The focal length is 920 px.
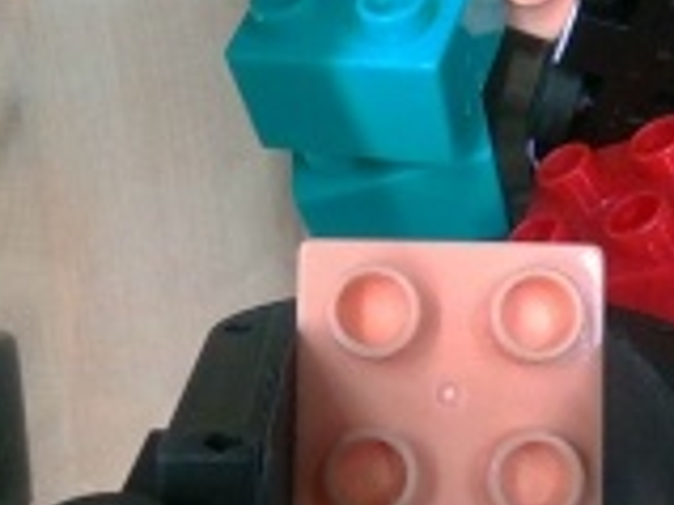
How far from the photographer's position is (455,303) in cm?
10.0

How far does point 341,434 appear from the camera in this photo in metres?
0.100

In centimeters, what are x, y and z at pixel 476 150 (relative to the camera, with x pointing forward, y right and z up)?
(13.9, 2.1, 1.5)

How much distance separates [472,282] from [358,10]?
45 millimetres

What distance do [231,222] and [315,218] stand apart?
0.039 m

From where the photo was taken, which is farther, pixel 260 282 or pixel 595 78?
pixel 260 282

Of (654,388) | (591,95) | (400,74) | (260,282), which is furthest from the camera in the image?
(260,282)

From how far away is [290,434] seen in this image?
9.3 centimetres

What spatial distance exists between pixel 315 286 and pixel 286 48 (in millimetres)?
41

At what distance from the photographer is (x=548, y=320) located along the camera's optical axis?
3.89 inches

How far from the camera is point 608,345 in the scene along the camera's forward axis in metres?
0.097

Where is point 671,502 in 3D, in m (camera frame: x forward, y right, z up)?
(0.079, 0.029, -0.022)

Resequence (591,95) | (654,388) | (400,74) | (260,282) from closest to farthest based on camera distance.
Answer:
(654,388)
(400,74)
(591,95)
(260,282)

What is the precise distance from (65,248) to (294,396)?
107 millimetres

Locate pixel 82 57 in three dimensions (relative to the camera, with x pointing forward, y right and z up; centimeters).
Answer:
(18.5, -5.0, 3.8)

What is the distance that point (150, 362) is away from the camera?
7.41 inches

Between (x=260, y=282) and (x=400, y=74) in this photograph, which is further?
(x=260, y=282)

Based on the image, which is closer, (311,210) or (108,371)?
(311,210)

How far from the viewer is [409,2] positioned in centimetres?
12.4

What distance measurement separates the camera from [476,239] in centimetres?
14.5

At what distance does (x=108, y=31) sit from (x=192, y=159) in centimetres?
2.9

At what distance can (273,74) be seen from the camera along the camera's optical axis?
130 mm

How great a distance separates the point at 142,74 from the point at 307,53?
0.066 metres
